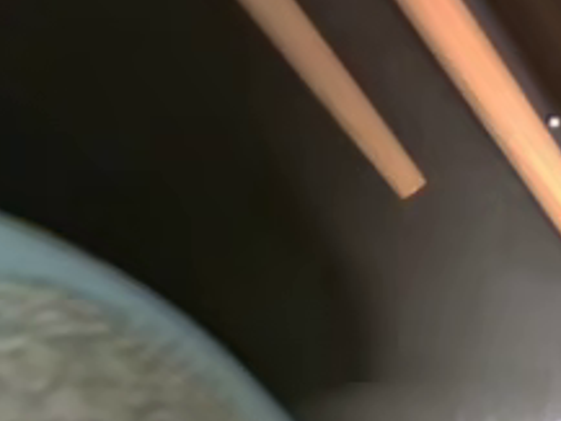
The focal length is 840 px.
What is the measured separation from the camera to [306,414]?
124 millimetres

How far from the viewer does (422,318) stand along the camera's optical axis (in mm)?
121

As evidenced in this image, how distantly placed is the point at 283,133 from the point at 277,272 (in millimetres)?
20

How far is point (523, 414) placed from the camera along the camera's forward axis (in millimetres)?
121

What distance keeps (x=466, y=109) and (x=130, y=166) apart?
0.157 feet

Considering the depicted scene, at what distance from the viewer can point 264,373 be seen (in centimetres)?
12.3

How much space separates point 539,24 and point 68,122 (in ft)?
0.217

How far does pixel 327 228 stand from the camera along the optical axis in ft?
0.397

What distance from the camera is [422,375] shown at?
0.400 feet

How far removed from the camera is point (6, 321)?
0.127 metres

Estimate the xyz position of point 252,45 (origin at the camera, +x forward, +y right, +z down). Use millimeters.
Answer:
(120, -3, -23)

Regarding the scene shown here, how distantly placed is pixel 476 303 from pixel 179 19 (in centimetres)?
5.8

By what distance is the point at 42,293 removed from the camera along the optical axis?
0.126m

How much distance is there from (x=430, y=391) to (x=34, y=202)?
0.063 meters

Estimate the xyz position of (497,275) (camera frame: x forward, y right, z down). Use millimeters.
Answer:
(120, 32, 9)

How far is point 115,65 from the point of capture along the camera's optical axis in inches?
4.78

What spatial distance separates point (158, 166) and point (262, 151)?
0.015m

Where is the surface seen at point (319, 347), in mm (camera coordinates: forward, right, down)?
(123, 6, 20)
